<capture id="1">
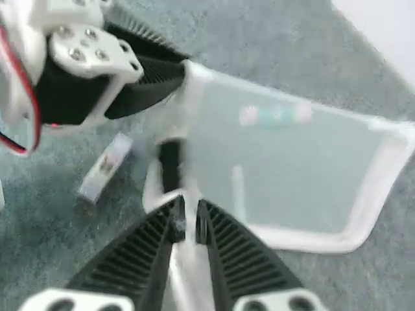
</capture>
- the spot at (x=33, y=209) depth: 0.234 meters
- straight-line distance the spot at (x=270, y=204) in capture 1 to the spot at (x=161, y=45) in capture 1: 0.168 meters
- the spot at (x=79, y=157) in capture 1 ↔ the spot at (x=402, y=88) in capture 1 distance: 0.452 meters
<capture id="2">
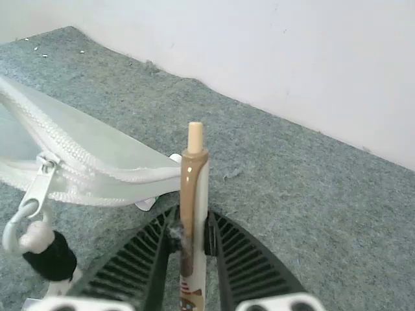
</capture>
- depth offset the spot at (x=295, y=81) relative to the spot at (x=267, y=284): 0.328 meters
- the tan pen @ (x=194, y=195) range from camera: 0.115 meters
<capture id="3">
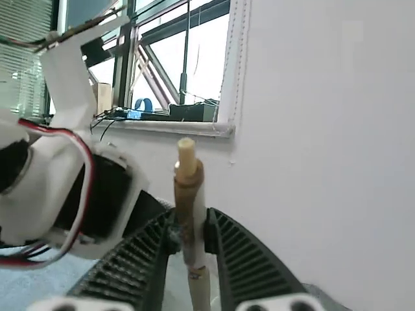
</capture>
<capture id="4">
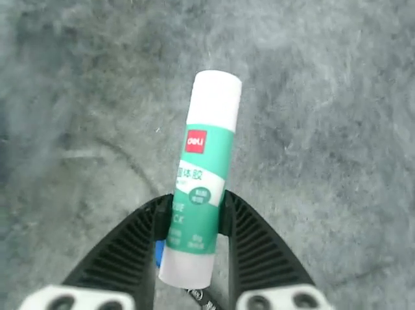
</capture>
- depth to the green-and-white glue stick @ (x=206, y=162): 0.124 meters
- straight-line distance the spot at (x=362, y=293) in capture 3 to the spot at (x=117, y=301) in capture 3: 0.440 meters
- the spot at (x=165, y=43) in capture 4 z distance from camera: 0.175 meters
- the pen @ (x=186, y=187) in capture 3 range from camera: 0.113 meters
